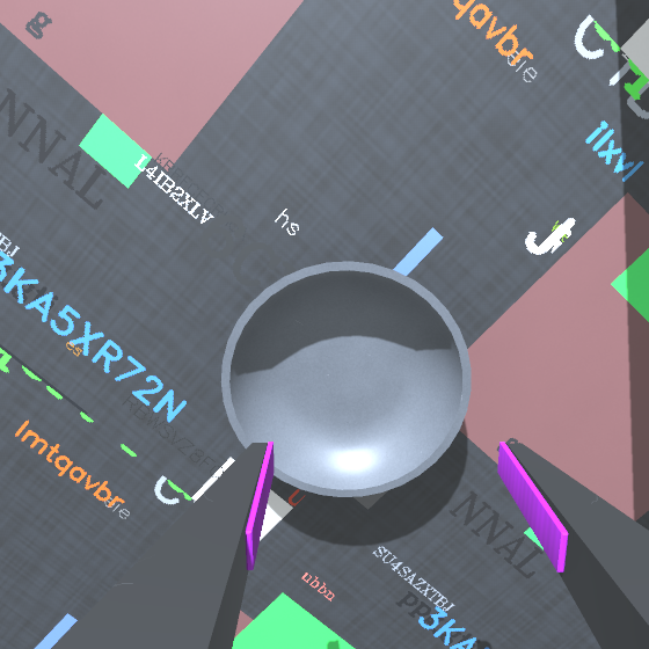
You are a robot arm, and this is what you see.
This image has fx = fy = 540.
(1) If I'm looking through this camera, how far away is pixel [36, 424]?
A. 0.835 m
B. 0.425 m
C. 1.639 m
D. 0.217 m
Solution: D
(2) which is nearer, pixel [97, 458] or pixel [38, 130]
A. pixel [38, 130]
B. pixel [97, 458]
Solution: A
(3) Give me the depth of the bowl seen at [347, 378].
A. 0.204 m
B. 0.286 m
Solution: A
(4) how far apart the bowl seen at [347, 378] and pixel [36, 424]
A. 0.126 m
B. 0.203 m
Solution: A
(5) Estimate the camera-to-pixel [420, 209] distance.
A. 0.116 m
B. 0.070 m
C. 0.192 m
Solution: C
